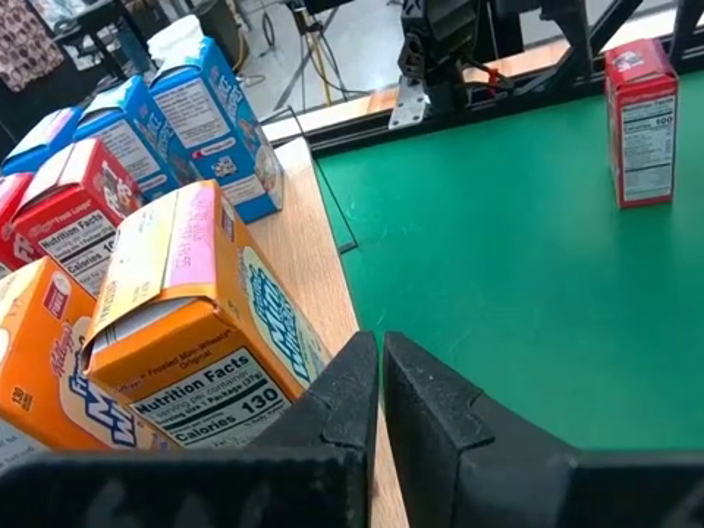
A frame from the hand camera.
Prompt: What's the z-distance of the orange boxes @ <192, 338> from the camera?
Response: 11.7cm

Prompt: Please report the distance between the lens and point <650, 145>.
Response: 39.7cm

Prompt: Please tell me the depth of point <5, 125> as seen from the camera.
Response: 481.8cm

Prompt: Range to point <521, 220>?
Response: 48.4cm

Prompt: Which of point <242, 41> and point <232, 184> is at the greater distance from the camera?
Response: point <242, 41>

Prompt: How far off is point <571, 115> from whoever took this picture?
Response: 57.9cm

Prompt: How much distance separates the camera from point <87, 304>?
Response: 18.7cm

